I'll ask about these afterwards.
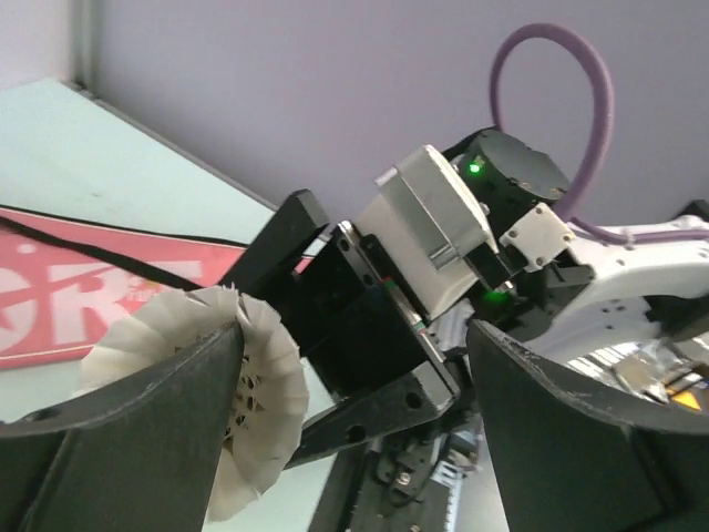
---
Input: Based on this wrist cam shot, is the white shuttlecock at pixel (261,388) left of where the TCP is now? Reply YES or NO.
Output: YES.
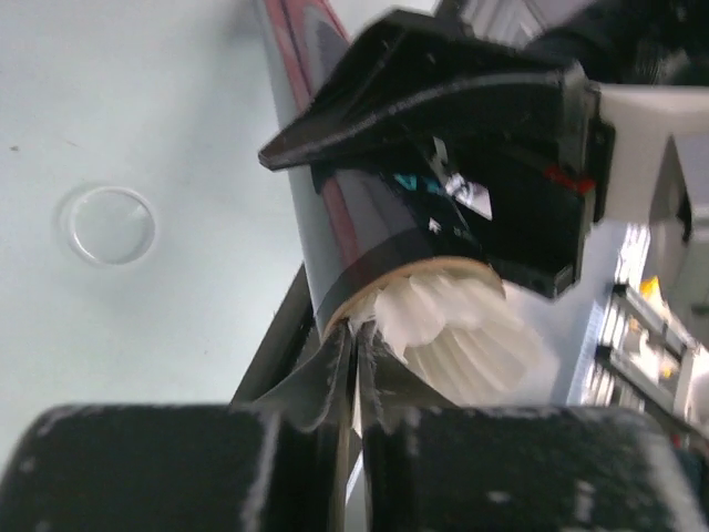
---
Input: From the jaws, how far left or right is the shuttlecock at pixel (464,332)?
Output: About 1.5in right, I think.
